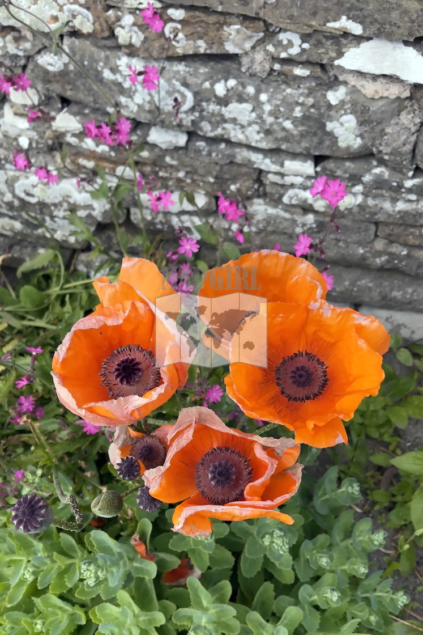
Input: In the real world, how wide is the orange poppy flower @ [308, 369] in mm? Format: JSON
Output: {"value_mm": 122}
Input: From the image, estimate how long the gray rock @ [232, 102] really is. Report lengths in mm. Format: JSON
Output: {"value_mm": 414}
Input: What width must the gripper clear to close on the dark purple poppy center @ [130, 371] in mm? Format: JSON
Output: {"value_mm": 44}
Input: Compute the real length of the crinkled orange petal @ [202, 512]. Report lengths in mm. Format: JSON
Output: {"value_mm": 83}
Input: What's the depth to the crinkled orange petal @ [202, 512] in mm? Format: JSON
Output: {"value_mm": 474}
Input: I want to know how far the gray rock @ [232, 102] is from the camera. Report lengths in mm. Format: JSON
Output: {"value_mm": 785}
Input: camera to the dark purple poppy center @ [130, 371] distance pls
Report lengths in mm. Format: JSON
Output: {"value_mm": 524}
